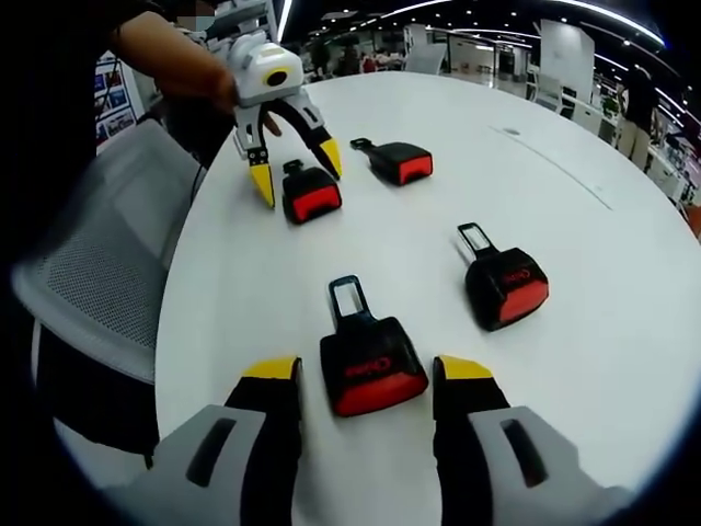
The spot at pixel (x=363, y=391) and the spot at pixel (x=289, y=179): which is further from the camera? The spot at pixel (x=289, y=179)
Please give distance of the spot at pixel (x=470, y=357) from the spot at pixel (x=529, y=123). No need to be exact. 671 mm
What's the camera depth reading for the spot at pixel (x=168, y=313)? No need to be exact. 165 mm
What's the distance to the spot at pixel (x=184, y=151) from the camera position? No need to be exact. 353 mm
